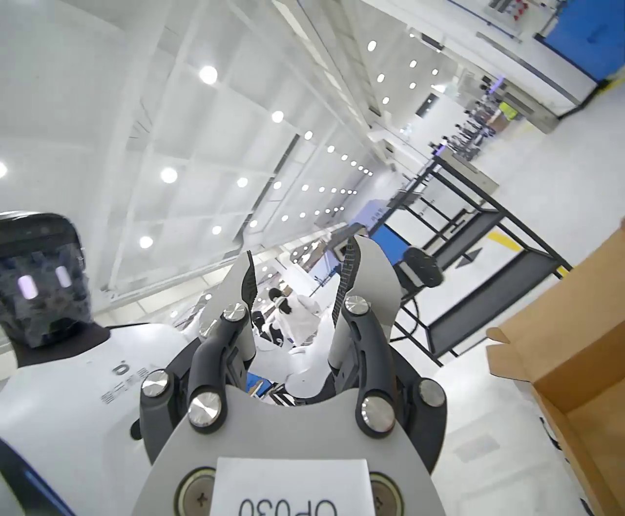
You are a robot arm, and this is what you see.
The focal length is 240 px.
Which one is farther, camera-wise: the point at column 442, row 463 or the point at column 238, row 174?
The point at column 238, row 174

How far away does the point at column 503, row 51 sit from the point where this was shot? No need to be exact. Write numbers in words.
Two hundred twenty-one centimetres

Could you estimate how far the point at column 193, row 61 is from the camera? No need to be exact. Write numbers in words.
Two hundred sixty-four centimetres

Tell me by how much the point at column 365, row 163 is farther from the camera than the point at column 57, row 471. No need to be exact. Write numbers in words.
Five hundred eighty-six centimetres

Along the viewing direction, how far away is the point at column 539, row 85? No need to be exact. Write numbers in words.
Two hundred twenty centimetres

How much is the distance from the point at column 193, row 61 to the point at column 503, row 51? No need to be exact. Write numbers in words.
Three hundred forty-three centimetres

